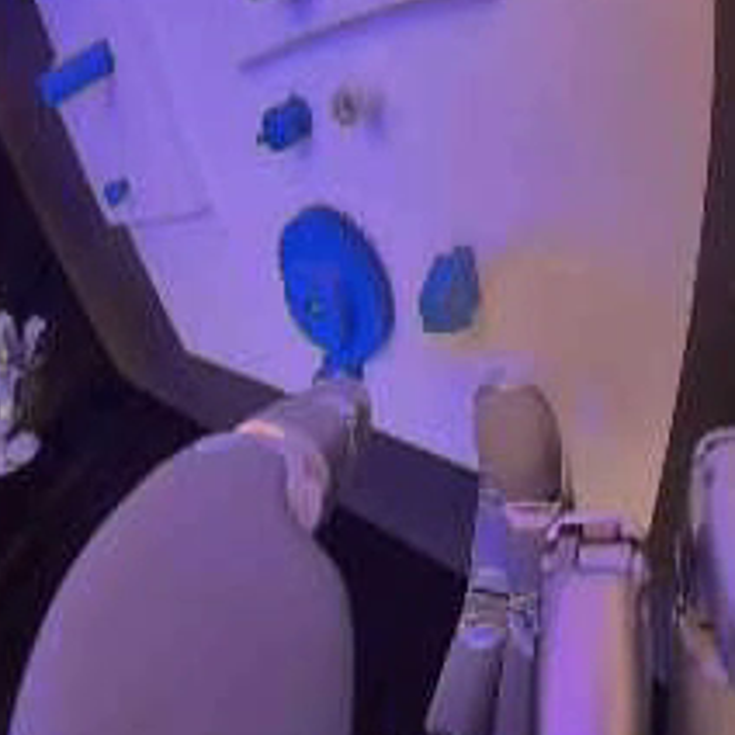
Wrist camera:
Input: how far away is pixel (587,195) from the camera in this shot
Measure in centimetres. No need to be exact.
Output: 12 centimetres
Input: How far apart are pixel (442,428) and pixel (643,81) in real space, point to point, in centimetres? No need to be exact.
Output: 16 centimetres
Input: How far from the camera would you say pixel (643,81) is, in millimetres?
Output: 97 millimetres
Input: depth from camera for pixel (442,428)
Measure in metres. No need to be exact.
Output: 0.23 metres
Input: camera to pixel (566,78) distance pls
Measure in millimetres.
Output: 109 millimetres
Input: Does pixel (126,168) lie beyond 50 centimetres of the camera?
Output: no
